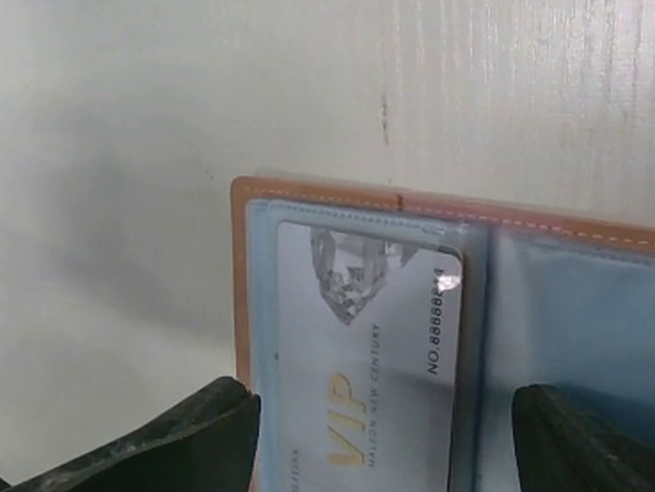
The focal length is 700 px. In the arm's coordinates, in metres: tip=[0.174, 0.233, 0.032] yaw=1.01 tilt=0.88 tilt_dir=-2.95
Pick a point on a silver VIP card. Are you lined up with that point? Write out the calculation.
Silver VIP card: at (368, 304)
Where the gripper would land if lowered straight down: (434, 382)
Error right in the image: about -0.019 m
Error up in the image: about 0.015 m
Image right, in the arm's axes = (cos(yaw), sin(yaw)) = (cos(1.01), sin(1.01)) = (0.532, 0.847)
Image up, in the arm's axes = (-sin(yaw), cos(yaw)) = (-0.847, 0.532)
Move = error right * image right + error up * image up = -0.019 * (0.532, 0.847) + 0.015 * (-0.847, 0.532) = (-0.023, -0.008) m
Goal = tip + move = (0.174, 0.233) + (-0.023, -0.008) = (0.151, 0.225) m
Length of the move = sqrt((-0.023)^2 + (-0.008)^2) = 0.024 m
Lined up (within 0.02 m)? 0.024 >= 0.02, so no
